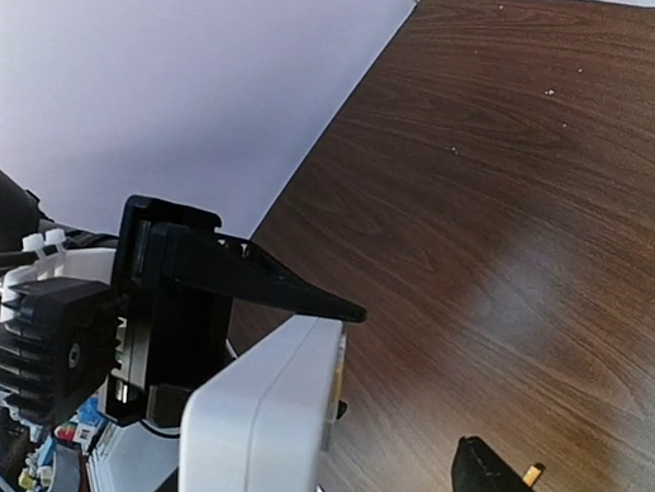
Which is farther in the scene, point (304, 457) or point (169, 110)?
point (169, 110)

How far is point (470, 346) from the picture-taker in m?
0.393

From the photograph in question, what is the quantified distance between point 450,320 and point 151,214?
0.335 meters

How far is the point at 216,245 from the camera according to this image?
157 millimetres

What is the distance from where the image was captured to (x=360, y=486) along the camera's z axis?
40.4 cm

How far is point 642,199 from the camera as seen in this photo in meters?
0.323

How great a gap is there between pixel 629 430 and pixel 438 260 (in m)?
0.266

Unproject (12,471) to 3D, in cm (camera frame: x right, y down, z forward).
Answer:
(-249.4, 179.6, 243.9)

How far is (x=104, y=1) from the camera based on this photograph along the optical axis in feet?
1.665

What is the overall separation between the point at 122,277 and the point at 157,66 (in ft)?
1.804

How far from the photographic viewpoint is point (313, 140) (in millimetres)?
774

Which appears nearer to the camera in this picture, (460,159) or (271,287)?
(271,287)

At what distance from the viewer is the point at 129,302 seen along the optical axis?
158 mm

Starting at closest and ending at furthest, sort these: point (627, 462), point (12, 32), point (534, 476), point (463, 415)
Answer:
point (627, 462) → point (534, 476) → point (463, 415) → point (12, 32)

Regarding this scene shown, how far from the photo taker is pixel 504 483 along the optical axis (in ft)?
0.227

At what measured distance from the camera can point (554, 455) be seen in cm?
29.5

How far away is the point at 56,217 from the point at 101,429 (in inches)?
21.83

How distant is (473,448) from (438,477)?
0.329 m

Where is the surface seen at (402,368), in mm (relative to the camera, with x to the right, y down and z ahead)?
(78, 129, 436)

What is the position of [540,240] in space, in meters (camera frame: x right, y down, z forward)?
(0.208, -0.005, 0.385)

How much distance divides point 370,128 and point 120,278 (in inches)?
21.10

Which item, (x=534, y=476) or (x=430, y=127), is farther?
(x=430, y=127)

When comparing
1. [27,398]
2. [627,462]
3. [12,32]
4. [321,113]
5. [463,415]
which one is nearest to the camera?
[27,398]
